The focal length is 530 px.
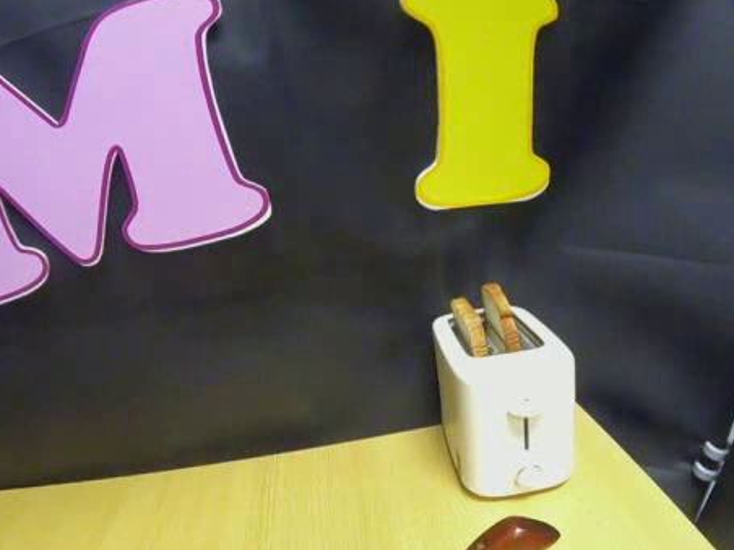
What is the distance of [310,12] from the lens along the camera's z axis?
443 mm

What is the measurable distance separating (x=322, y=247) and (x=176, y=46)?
281mm

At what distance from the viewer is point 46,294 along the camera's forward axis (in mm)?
485

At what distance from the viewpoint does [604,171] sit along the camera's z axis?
1.823 feet

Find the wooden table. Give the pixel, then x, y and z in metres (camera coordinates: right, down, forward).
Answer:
(310, 519), at (-0.057, 0.297, 0.495)

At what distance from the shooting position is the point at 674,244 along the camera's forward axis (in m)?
0.554

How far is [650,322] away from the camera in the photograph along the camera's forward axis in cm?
58.7

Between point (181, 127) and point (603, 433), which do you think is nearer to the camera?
point (181, 127)

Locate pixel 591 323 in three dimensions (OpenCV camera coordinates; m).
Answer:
(0.286, 0.057, 0.613)

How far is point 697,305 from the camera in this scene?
559 millimetres

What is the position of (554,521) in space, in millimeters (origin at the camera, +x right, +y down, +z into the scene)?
(190, 258, 424)

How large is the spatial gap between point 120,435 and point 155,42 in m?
0.535

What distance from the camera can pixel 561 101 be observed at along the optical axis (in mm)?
523

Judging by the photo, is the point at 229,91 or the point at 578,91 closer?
the point at 229,91

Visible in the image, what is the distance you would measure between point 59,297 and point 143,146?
20.8cm

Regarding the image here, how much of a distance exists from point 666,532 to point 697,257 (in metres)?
0.365

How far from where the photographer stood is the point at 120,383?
55.5 cm

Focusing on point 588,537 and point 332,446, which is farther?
point 332,446
